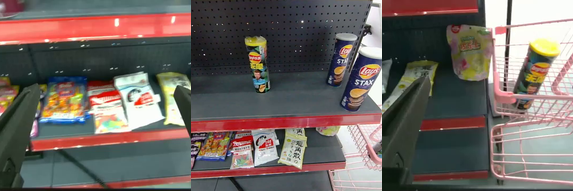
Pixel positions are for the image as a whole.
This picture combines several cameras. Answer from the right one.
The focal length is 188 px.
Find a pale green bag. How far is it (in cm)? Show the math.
Location: (470, 50)
Edges: (469, 25), (469, 80)
Span in the image = 80 - 25 = 55 px
True span ≈ 20.0 cm
Depth = focal length × true span / span in the image = 188 × 20.0 / 55 = 68.4 cm
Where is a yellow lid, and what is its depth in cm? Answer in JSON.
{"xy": [545, 47], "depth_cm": 38.9}
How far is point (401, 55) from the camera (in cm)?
77.8
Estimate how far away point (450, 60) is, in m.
0.801
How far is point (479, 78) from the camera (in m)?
0.718
